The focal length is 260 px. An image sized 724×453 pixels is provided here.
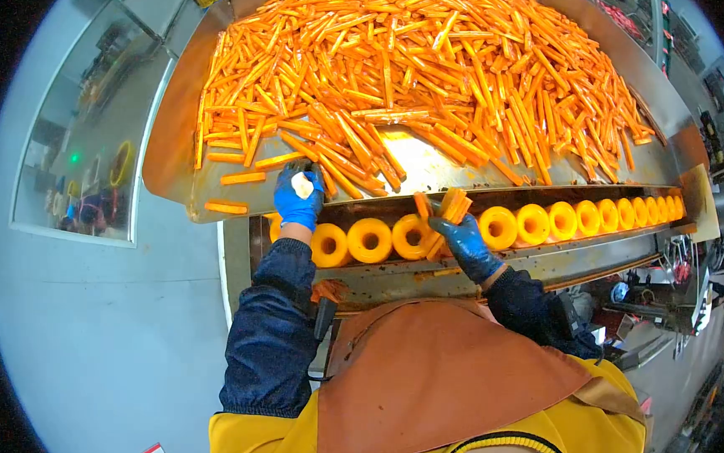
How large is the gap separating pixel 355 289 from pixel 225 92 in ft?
2.11

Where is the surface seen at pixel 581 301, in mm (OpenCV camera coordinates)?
(1262, 432, 1036)

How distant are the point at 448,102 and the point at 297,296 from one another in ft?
1.48

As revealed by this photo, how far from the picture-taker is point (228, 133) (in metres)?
0.55

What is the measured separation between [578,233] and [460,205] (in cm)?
36.1

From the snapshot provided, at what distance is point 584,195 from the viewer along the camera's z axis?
2.103 feet

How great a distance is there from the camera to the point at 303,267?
36.4 centimetres

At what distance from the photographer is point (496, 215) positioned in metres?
0.47

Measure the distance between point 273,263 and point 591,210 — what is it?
67.7 centimetres

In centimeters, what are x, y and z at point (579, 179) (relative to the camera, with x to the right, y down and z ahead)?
(47.9, -10.9, 41.3)

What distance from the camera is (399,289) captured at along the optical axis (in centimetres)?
66.4

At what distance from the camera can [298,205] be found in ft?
1.43

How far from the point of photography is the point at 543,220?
0.45 m

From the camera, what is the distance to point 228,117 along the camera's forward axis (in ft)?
1.81

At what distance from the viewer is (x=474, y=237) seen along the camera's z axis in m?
0.39

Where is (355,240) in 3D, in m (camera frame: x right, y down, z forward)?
(-0.012, 0.026, 0.500)
